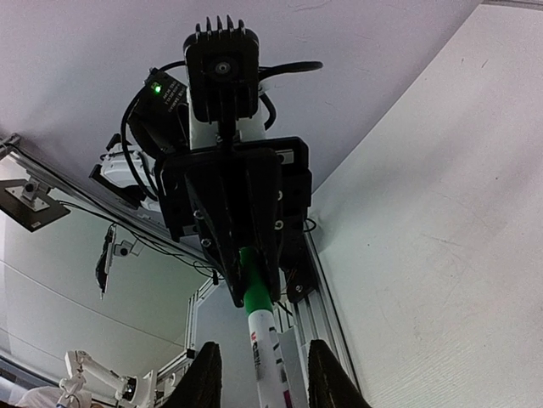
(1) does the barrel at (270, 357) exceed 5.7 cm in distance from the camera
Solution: yes
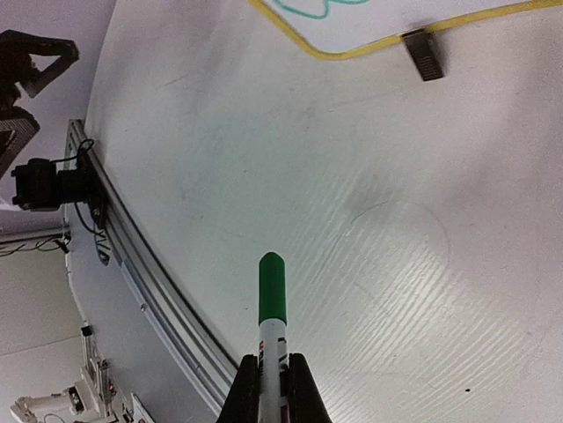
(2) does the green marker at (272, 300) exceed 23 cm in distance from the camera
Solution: no
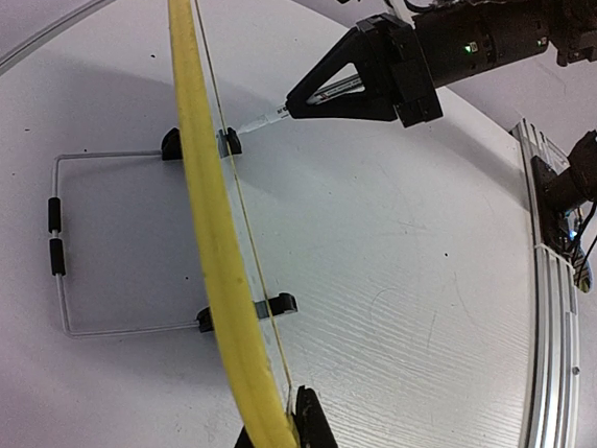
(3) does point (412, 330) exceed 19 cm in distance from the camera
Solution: yes
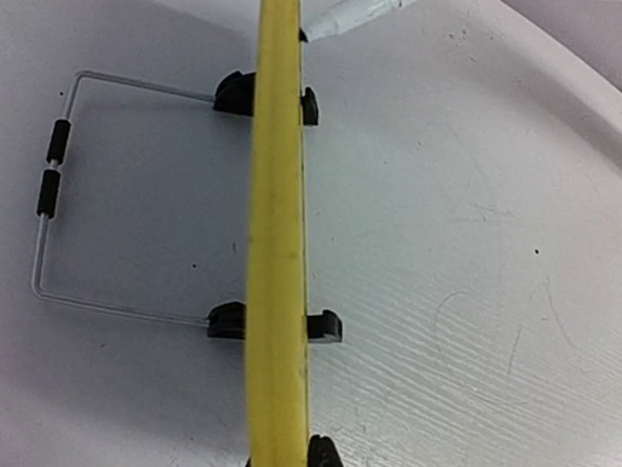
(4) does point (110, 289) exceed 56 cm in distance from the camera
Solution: no
